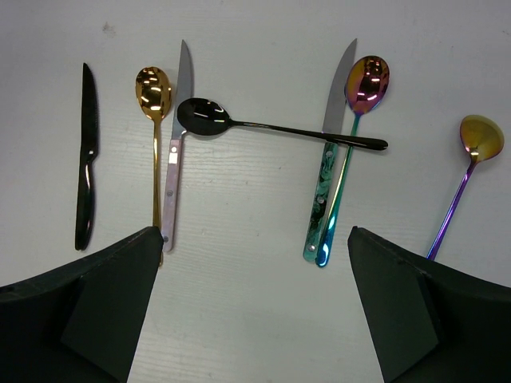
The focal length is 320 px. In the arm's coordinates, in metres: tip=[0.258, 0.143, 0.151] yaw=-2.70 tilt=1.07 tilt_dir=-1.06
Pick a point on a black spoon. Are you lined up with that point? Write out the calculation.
Black spoon: at (201, 116)
Going straight down, the gripper lands at: (274, 246)
Gap right in the picture ≈ -0.070 m
Gap up in the picture ≈ 0.128 m
Picture right, in the arm's axes = (cos(yaw), sin(yaw)) = (cos(-2.70), sin(-2.70)) = (-0.904, -0.427)
Picture up, in the arm's axes = (-sin(yaw), cos(yaw)) = (0.427, -0.904)
Move = gap right × picture right + gap up × picture up = -0.070 × (-0.904, -0.427) + 0.128 × (0.427, -0.904) = (0.118, -0.086) m
New position = tip + move = (0.258, 0.143) + (0.118, -0.086) = (0.376, 0.057) m
Length of the move = √(0.118² + (-0.086)²) = 0.146 m
Lined up (within 0.02 m)? 0.146 ≥ 0.02, so no
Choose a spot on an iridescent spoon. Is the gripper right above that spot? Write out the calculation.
Iridescent spoon: at (481, 136)
Going straight down, the gripper lands at: (274, 246)
Gap right in the picture ≈ 0.188 m
Gap up in the picture ≈ 0.096 m
Picture right, in the arm's axes = (cos(yaw), sin(yaw)) = (cos(-2.70), sin(-2.70)) = (-0.904, -0.427)
Picture up, in the arm's axes = (-sin(yaw), cos(yaw)) = (0.427, -0.904)
Move = gap right × picture right + gap up × picture up = 0.188 × (-0.904, -0.427) + 0.096 × (0.427, -0.904) = (-0.129, -0.167) m
New position = tip + move = (0.258, 0.143) + (-0.129, -0.167) = (0.129, -0.024) m
Length of the move = √((-0.129)² + (-0.167)²) = 0.211 m
Lined up (within 0.02 m)? 0.211 ≥ 0.02, so no
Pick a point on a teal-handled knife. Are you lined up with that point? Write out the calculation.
Teal-handled knife: at (336, 105)
Going straight down, the gripper lands at: (274, 246)
Gap right in the picture ≈ 0.064 m
Gap up in the picture ≈ 0.139 m
Picture right, in the arm's axes = (cos(yaw), sin(yaw)) = (cos(-2.70), sin(-2.70)) = (-0.904, -0.427)
Picture up, in the arm's axes = (-sin(yaw), cos(yaw)) = (0.427, -0.904)
Move = gap right × picture right + gap up × picture up = 0.064 × (-0.904, -0.427) + 0.139 × (0.427, -0.904) = (0.001, -0.153) m
New position = tip + move = (0.258, 0.143) + (0.001, -0.153) = (0.259, -0.010) m
Length of the move = √(0.001² + (-0.153)²) = 0.153 m
Lined up (within 0.02 m)? 0.153 ≥ 0.02, so no
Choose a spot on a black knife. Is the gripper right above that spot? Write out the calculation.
Black knife: at (85, 205)
Going straight down, the gripper lands at: (274, 246)
Gap right in the picture ≈ -0.195 m
Gap up in the picture ≈ 0.042 m
Picture right, in the arm's axes = (cos(yaw), sin(yaw)) = (cos(-2.70), sin(-2.70)) = (-0.904, -0.427)
Picture up, in the arm's axes = (-sin(yaw), cos(yaw)) = (0.427, -0.904)
Move = gap right × picture right + gap up × picture up = -0.195 × (-0.904, -0.427) + 0.042 × (0.427, -0.904) = (0.194, 0.045) m
New position = tip + move = (0.258, 0.143) + (0.194, 0.045) = (0.452, 0.188) m
Length of the move = √(0.194² + 0.045²) = 0.199 m
Lined up (within 0.02 m)? 0.199 ≥ 0.02, so no
